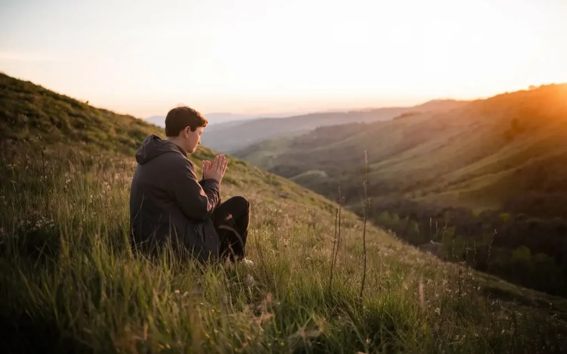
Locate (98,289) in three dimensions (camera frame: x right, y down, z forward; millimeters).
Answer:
(-1280, 775, 2250)

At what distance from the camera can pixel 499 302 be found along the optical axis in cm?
610

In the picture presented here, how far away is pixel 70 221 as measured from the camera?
3562 millimetres

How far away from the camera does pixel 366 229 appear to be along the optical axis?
69.2 feet

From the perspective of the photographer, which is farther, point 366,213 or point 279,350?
point 366,213

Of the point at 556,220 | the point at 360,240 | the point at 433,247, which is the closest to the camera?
the point at 360,240

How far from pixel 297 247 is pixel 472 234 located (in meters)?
37.3

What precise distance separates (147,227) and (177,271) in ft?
2.76

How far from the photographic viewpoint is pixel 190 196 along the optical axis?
11.7ft

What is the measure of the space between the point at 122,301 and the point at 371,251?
7.13m

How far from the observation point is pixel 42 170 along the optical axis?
5.43 m

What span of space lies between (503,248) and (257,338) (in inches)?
1456

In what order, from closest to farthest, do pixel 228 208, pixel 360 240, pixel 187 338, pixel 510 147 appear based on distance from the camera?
pixel 187 338 < pixel 228 208 < pixel 360 240 < pixel 510 147

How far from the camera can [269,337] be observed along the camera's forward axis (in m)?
2.22

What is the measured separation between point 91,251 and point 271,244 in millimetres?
2507

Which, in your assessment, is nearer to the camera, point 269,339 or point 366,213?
point 269,339

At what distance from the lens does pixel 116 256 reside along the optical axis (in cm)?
281

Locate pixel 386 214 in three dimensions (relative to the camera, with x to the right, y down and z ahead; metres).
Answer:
(14.11, 5.21, 44.75)

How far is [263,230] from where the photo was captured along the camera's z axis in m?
6.55

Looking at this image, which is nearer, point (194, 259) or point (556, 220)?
point (194, 259)

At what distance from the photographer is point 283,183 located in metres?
32.8

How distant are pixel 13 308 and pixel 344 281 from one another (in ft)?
8.31

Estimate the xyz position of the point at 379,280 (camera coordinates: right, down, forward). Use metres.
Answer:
(1.07, 1.16, 3.64)
